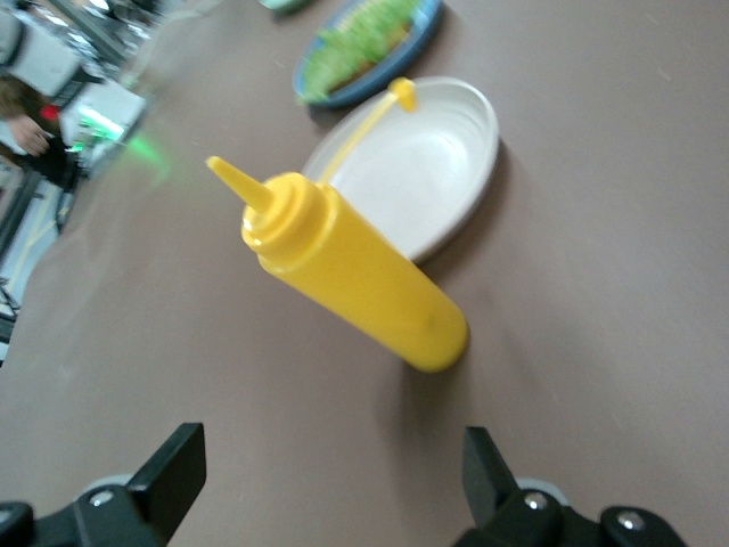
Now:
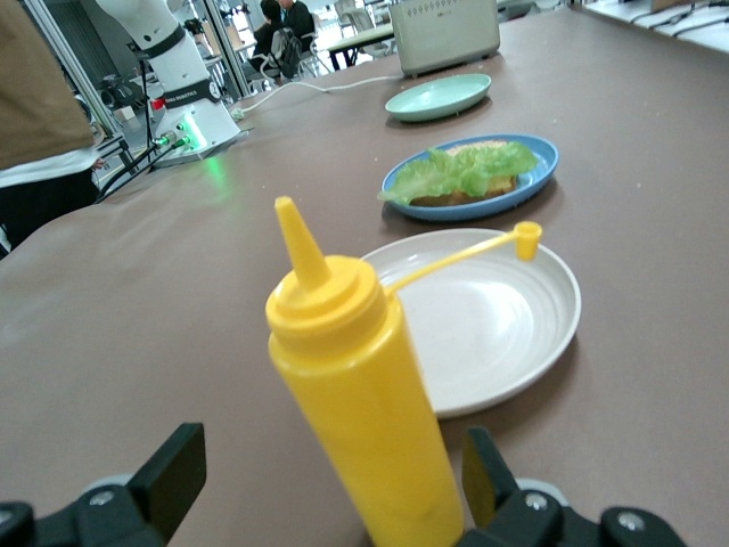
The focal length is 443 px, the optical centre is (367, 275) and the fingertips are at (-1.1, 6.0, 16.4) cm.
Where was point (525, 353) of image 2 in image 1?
[468, 177]
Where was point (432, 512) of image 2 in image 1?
[433, 318]
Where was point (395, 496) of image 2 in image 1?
[404, 322]
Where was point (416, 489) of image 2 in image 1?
[413, 309]
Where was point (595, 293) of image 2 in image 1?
[507, 99]
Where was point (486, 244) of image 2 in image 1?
[382, 110]
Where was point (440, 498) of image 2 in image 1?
[436, 308]
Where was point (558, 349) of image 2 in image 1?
[490, 162]
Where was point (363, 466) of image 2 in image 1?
[368, 311]
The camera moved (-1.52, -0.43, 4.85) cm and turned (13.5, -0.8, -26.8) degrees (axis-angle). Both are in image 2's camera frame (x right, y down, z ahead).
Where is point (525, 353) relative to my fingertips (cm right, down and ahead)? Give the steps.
Match in image 1: (468, 177)
Lens distortion: small
Without the rotation = (468, 177) rotated by (-13.5, 0.8, 26.8) degrees = (482, 336)
Parallax in x = 482 − 525 = -43 px
Pixels from centre = 482 − 367 = 115 px
Depth = (focal length × move right − pixels from centre × move ahead) ÷ parallax = (443 × (-1.52) − 115 × 4.85) ÷ (-43) = (-673.36 − 557.75) ÷ (-43) = -1231.11 ÷ (-43) = 28.6 cm
Right of the camera = (x − centre x) × depth ÷ focal length = (525 − 367) × 28.6 ÷ 443 = 10.2 cm
Down from the camera = (y − centre y) × depth ÷ focal length = (353 − 275) × 28.6 ÷ 443 = 5.0 cm
From the fingertips = (right, down, depth) − fingertips = (10.2, 5.0, 28.6) − (-1.1, 6.0, 16.4) = (11.3, -1.0, 12.2) cm
Would closing now pinch that exact spot? no
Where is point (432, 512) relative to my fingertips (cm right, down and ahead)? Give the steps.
Match in image 1: (433, 318)
Lens distortion: small
Without the rotation = (433, 318) rotated by (-13.5, 0.8, 26.8) degrees = (390, 453)
Parallax in y = 453 − 512 = -59 px
Pixels from centre = 453 − 275 = 178 px
Depth = (focal length × move down − pixels from centre × move ahead) ÷ parallax = (443 × (-0.43) − 178 × 4.85) ÷ (-59) = (-190.49 − 863.3) ÷ (-59) = -1053.79 ÷ (-59) = 17.9 cm
Right of the camera = (x − centre x) × depth ÷ focal length = (432 − 367) × 17.9 ÷ 443 = 2.6 cm
Down from the camera = (y − centre y) × depth ÷ focal length = (512 − 275) × 17.9 ÷ 443 = 9.6 cm
From the fingertips = (right, down, depth) − fingertips = (2.6, 9.6, 17.9) − (-1.1, 6.0, 16.4) = (3.7, 3.6, 1.5) cm
Would closing now pinch that exact spot? no
